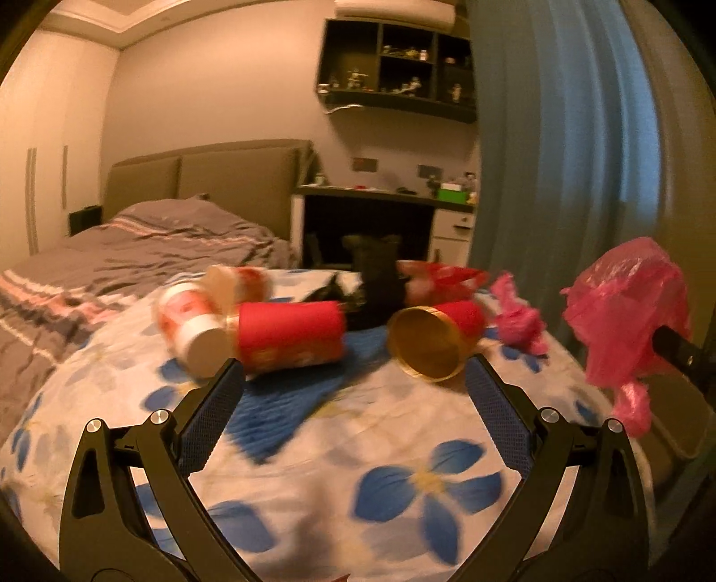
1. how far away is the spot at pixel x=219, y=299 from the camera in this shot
About 0.298 m
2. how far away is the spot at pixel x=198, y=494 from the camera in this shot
About 0.109 m
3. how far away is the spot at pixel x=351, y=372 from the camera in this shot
About 0.225 m
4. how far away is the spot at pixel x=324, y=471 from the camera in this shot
About 0.138 m
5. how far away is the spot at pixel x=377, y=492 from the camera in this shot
About 0.127 m
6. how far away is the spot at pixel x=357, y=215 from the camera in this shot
About 1.576 m
